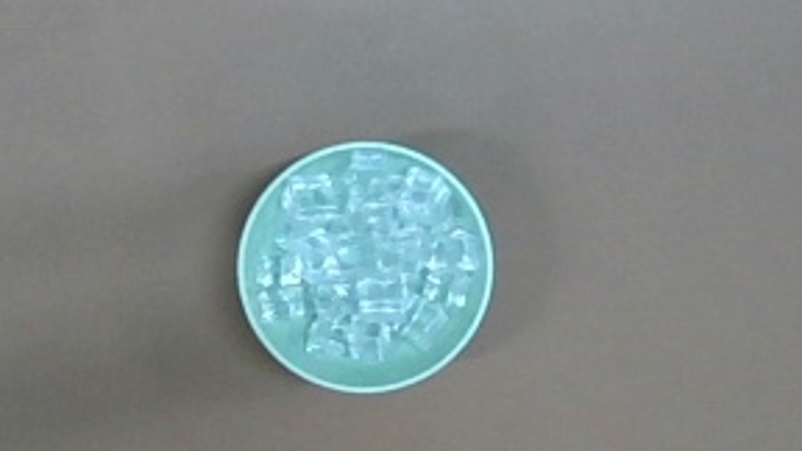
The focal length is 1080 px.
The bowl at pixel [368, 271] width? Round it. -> 0.14m
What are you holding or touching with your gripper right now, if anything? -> Nothing that can be seen.
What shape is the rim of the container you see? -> The rim is round, like a circle.
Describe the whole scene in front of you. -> A pale green-blue bowl sits on a plain grayish-brown surface, seen from above. It holds a pile of clear, chunky pieces that look like ice cubes or clear plastic blocks. Nothing else is visible around it.
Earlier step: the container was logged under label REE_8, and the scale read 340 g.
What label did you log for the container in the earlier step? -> The container was logged under the label REE_8.
